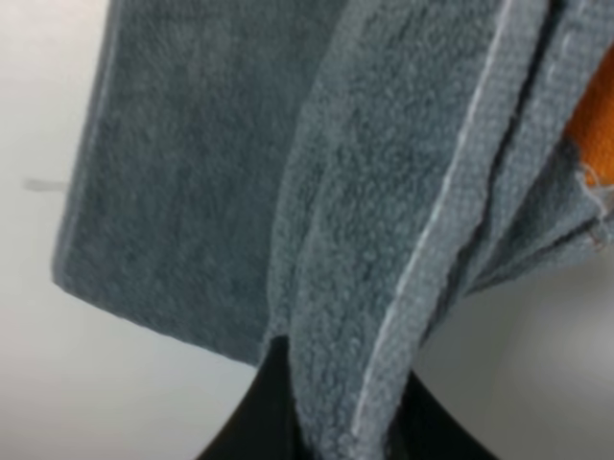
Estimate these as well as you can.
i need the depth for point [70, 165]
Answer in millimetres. The depth is 251 mm.
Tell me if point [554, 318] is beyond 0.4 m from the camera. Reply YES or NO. NO
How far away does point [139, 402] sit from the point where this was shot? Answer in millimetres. It's 268 mm away.
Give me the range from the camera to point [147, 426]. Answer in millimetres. 270 mm, roughly.
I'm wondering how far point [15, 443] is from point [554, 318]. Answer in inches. Roughly 9.9 in in a straight line.
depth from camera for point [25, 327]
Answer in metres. Estimated at 0.262 m.
